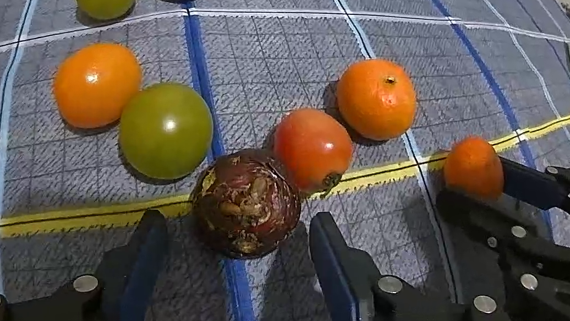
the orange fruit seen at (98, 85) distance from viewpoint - 12.4cm
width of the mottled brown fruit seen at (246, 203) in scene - 3.7cm
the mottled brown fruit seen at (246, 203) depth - 10.4cm
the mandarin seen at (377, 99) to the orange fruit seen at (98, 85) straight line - 11.7cm
